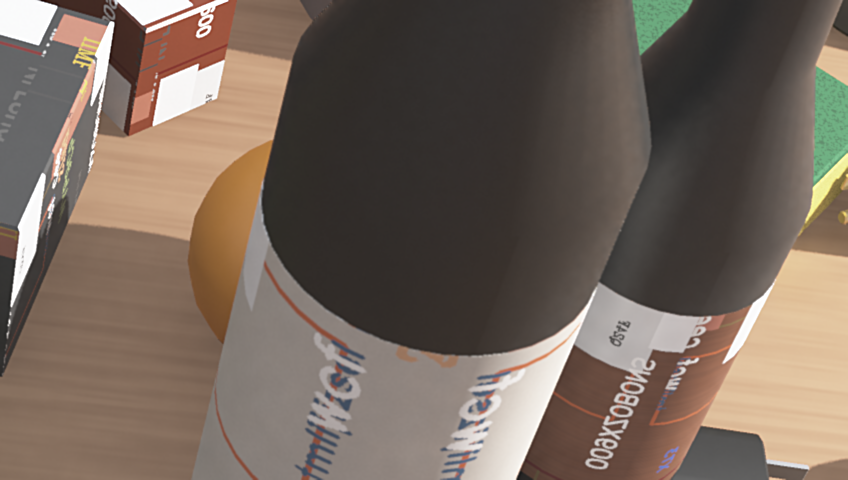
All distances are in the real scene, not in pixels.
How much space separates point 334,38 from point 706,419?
0.268 m

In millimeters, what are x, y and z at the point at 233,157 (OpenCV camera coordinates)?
(-62, -27, 657)

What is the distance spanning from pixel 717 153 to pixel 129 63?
0.782 ft

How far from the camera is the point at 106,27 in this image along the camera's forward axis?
593 millimetres

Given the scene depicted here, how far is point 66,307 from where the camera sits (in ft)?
1.959

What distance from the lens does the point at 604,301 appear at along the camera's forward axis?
0.491 meters

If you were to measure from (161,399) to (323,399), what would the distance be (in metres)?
0.161

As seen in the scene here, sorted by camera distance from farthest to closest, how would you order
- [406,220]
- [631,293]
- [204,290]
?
1. [204,290]
2. [631,293]
3. [406,220]

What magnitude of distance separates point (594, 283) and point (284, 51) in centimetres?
29.6

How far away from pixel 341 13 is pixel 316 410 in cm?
8.9

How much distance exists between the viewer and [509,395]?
43.1cm

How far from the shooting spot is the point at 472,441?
43.8 centimetres

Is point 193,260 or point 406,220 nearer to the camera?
point 406,220

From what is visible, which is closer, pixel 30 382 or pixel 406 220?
pixel 406 220

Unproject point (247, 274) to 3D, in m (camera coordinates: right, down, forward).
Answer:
(-0.039, 0.008, 0.442)

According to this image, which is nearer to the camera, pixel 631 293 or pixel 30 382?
pixel 631 293

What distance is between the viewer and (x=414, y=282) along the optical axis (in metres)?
0.399

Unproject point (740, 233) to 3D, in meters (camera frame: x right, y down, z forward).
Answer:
(0.074, -0.002, 0.471)

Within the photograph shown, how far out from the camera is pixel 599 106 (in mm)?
387

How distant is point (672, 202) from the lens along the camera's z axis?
467mm

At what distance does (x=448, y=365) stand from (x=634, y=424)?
114 millimetres

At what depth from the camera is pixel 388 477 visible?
1.450ft

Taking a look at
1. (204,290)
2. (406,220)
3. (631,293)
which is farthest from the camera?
(204,290)
